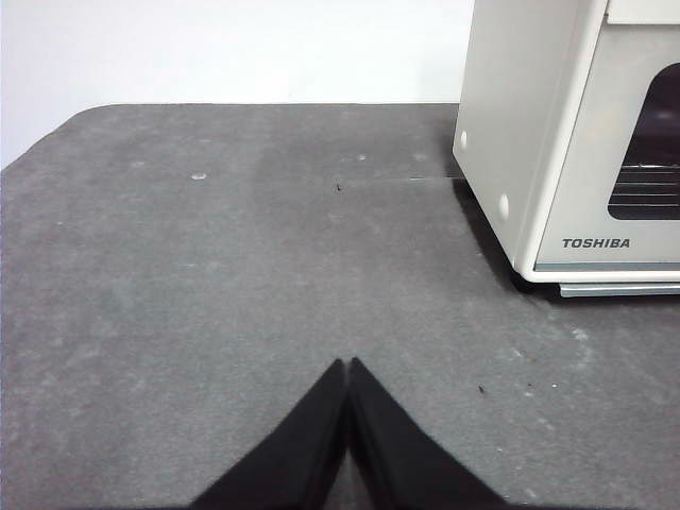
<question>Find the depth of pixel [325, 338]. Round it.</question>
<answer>It's roughly 12 inches from the lens.</answer>
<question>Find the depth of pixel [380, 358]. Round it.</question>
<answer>It's roughly 11 inches from the lens.</answer>
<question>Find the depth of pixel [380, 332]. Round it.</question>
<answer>It's roughly 12 inches from the lens.</answer>
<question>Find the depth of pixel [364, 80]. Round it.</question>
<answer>It's roughly 27 inches from the lens.</answer>
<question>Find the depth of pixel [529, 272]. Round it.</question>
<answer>It's roughly 12 inches from the lens.</answer>
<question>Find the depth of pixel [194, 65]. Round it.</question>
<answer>It's roughly 26 inches from the lens.</answer>
